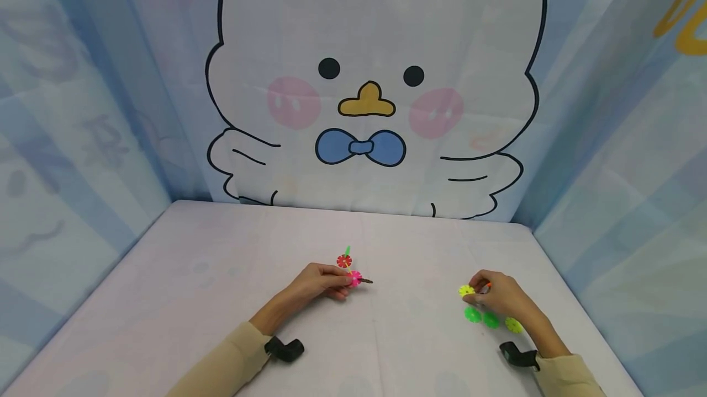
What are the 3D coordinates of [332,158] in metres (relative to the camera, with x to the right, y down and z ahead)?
(-0.047, -0.116, 0.659)

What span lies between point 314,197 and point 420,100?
15.19 inches

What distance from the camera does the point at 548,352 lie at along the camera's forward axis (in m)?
0.416

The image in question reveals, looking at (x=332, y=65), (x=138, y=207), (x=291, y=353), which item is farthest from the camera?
(x=138, y=207)

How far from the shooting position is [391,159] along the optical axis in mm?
657

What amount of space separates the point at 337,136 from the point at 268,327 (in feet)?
1.474

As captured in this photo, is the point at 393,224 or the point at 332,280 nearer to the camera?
the point at 332,280

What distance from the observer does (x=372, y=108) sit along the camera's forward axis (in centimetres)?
58.6

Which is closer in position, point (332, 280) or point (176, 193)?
point (332, 280)

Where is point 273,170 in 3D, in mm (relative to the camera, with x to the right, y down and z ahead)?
(-203, -87, 693)

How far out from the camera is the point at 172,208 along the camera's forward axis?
0.687m

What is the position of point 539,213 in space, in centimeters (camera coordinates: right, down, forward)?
(50.6, 3.7, 72.1)

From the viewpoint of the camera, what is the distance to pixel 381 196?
737 millimetres

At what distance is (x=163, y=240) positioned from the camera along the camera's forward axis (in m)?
0.599

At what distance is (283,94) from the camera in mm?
539

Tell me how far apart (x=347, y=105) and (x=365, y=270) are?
0.404 m

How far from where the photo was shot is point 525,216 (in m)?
0.756

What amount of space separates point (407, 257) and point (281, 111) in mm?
467

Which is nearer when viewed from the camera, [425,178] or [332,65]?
[332,65]

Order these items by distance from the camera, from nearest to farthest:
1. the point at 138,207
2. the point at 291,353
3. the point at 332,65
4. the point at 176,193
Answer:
the point at 291,353
the point at 332,65
the point at 138,207
the point at 176,193

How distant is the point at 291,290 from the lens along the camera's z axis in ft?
1.548

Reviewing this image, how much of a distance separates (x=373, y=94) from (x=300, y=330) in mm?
534

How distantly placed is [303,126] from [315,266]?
33.6 cm
